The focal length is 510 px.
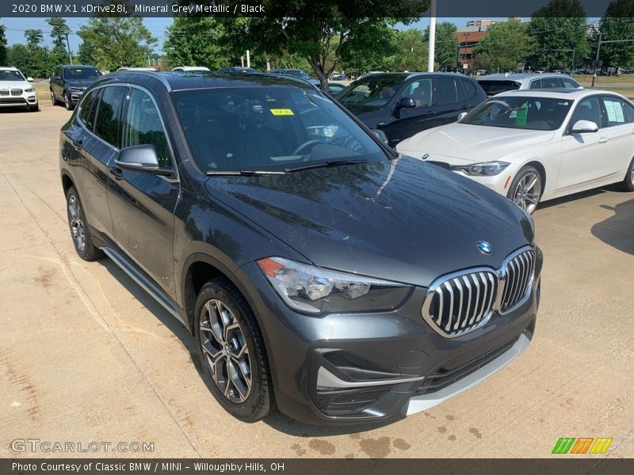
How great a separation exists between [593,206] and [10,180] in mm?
9079

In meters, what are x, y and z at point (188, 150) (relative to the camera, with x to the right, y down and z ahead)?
(-0.77, -0.52, 3.09)

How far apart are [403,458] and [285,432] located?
2.04 feet

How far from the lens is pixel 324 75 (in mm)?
13531

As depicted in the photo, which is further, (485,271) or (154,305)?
(154,305)

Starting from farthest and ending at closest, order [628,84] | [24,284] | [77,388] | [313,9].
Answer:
[628,84]
[313,9]
[24,284]
[77,388]

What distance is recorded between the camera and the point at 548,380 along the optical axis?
314cm

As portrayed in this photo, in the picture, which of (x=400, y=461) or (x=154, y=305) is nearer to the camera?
(x=400, y=461)

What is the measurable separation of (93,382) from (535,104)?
6.34 meters

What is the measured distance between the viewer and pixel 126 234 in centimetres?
368

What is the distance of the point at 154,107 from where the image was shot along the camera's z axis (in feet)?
11.3

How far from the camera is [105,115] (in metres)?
4.27

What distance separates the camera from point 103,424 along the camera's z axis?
2.76 meters

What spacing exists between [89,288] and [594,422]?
389 cm

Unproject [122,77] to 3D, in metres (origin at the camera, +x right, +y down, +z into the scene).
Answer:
(-1.58, -1.30, 4.18)

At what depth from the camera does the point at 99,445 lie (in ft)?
8.61

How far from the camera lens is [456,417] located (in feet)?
9.27

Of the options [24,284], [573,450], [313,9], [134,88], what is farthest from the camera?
[313,9]

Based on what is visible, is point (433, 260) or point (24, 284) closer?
point (433, 260)

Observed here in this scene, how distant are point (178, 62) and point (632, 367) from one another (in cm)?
5160

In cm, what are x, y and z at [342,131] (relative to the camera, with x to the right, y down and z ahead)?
(20, -82, 396)

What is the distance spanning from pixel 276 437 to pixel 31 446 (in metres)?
1.24

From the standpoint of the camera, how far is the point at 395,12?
12055 millimetres
